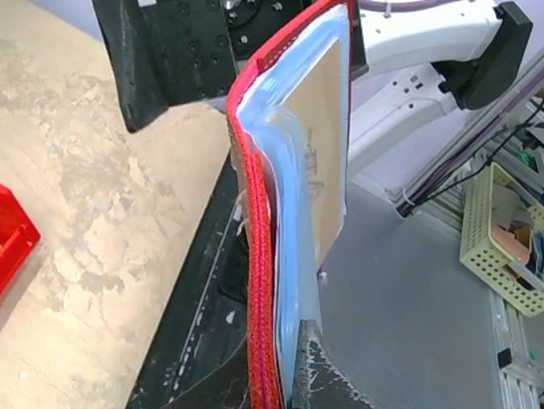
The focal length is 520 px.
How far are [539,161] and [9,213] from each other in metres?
1.371

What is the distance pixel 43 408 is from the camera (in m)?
0.475

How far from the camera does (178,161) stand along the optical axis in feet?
2.506

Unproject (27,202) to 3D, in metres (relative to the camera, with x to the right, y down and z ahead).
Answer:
(-0.273, -0.001, 0.603)

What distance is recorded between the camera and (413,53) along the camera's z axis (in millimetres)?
454

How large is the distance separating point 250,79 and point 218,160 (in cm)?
69.3

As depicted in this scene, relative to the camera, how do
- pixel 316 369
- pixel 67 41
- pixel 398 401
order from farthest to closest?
1. pixel 67 41
2. pixel 398 401
3. pixel 316 369

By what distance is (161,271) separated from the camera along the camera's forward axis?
629 millimetres

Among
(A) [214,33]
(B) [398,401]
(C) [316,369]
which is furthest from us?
(B) [398,401]

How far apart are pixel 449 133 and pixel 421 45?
46.8 centimetres

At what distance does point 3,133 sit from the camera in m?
0.648

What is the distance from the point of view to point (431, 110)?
22.01 inches

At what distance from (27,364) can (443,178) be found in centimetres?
71.0

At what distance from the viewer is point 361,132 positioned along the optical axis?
1.928ft

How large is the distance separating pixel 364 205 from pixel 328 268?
0.643 ft

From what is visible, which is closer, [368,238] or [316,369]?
[316,369]

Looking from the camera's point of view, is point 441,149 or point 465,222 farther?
point 465,222

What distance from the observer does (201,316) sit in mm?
618

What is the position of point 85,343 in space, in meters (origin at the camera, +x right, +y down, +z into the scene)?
(-0.188, 0.141, 0.531)

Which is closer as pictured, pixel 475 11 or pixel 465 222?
pixel 475 11

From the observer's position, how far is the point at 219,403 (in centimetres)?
8.5

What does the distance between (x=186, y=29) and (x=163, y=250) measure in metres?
0.421

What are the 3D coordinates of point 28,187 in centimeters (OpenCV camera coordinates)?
(-27.7, -1.8, 61.6)
